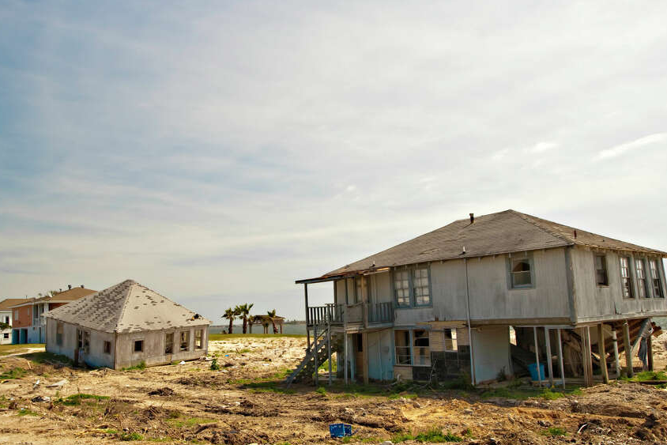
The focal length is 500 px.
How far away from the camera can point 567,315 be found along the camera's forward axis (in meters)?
19.5

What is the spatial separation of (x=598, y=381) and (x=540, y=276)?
17.3 ft

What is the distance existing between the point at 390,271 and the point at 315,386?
663 cm

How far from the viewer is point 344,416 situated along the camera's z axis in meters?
14.8

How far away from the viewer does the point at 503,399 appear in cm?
1762

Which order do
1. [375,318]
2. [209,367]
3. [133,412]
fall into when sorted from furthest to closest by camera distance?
[209,367]
[375,318]
[133,412]

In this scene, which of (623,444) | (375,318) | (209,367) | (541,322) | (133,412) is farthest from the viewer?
(209,367)

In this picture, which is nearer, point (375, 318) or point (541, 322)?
point (541, 322)

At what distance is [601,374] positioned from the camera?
866 inches

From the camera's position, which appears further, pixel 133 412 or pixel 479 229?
pixel 479 229

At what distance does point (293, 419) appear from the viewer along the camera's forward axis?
1493cm

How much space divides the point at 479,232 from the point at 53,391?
20.7m

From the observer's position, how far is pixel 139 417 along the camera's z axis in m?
14.8

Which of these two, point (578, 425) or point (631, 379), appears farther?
point (631, 379)

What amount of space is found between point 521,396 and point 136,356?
23.5 meters

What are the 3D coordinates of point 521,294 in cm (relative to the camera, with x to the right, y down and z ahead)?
(752, 297, 2075)

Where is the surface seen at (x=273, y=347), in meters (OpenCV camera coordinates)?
(-5.28, 10.90, 42.81)

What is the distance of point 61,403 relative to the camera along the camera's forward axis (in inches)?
695

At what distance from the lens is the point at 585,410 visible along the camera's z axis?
15.0m

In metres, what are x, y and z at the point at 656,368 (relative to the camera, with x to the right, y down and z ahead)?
(16.30, 7.50, 26.29)

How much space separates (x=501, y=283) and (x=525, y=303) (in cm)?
122

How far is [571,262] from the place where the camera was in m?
19.7

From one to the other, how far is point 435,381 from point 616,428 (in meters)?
10.3
